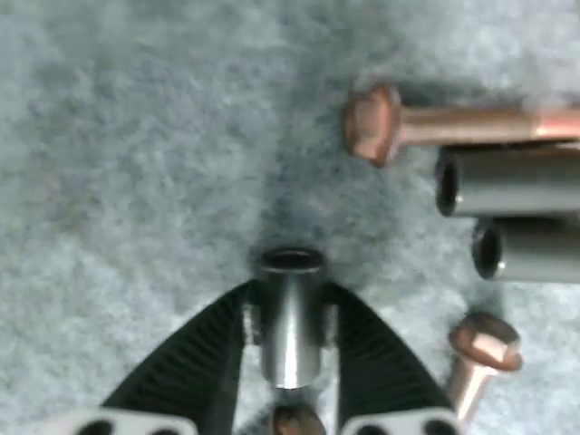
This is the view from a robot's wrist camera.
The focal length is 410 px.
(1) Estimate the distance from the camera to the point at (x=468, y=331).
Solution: Approximately 12.7 cm
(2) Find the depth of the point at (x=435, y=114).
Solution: Approximately 10.7 cm
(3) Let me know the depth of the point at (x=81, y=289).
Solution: Approximately 13.3 cm
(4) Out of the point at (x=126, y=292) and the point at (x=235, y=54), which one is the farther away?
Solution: The point at (x=126, y=292)
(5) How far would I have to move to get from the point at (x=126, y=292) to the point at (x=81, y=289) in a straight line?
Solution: Approximately 1.5 cm
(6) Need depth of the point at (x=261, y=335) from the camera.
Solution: Approximately 11.5 cm
